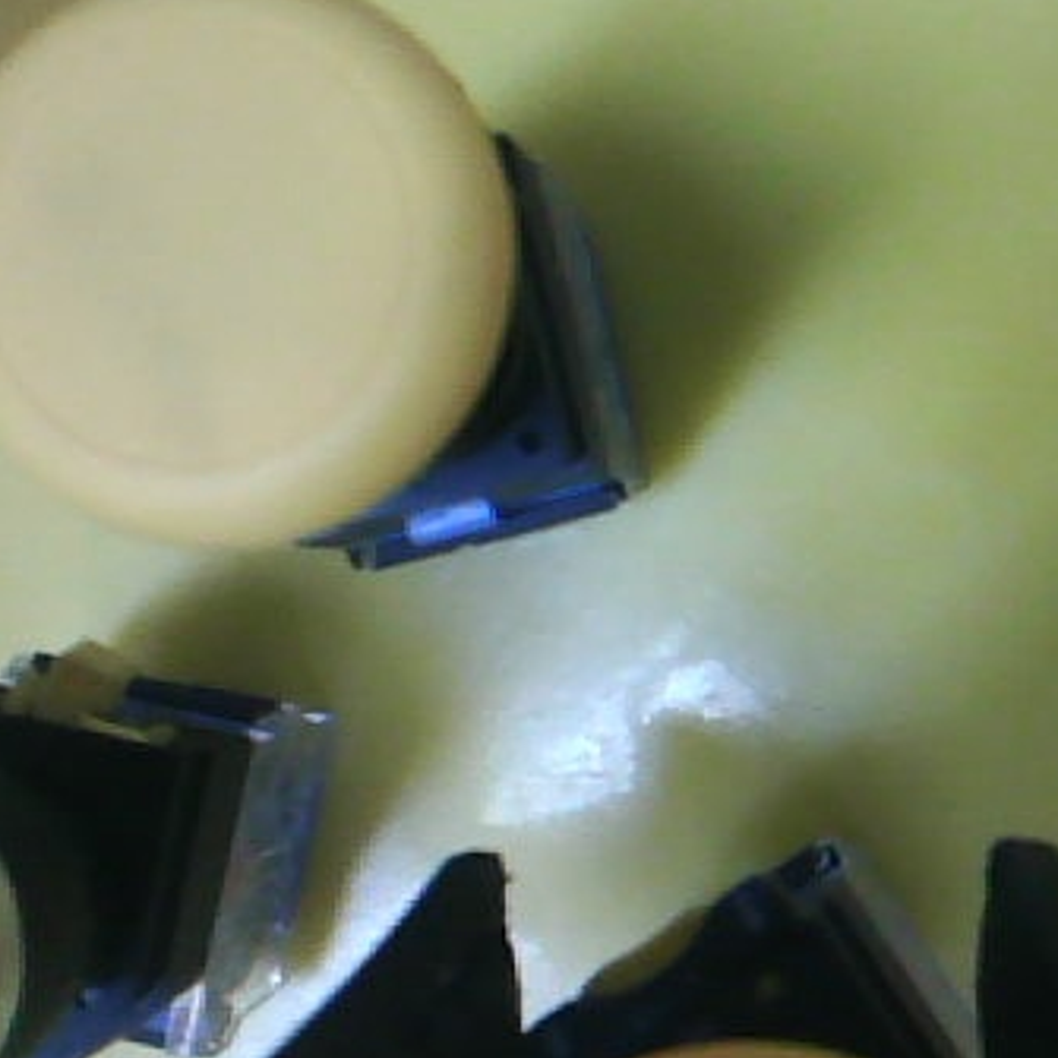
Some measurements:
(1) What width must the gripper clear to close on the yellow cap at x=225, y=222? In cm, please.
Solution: 3.8 centimeters.
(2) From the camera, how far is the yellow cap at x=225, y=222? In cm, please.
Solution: 10.1 centimeters.
